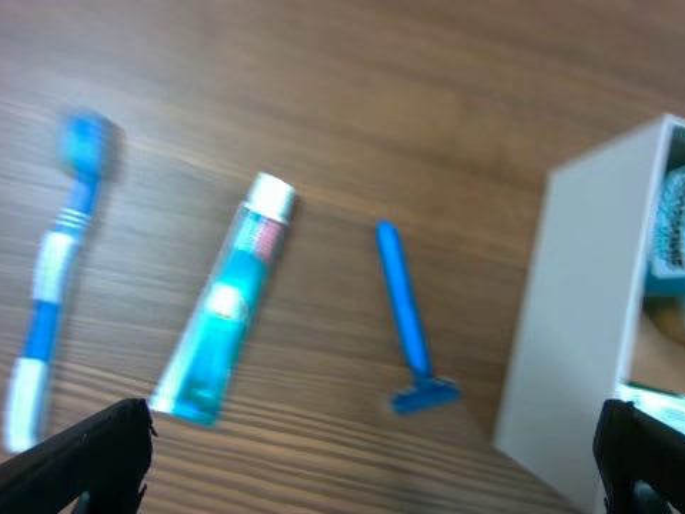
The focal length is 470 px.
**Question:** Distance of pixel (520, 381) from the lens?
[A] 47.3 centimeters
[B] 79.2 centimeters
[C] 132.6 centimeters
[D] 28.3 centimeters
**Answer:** D

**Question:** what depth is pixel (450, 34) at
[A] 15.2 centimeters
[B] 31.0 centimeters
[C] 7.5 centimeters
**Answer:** B

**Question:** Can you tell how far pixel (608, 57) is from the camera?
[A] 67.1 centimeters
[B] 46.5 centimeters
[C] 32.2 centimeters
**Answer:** C

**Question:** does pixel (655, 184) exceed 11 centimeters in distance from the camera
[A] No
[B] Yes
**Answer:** B

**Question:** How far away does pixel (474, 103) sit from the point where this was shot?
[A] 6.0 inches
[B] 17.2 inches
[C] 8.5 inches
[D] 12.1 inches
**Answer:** D

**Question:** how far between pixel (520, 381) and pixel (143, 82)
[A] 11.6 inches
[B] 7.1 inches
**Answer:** A

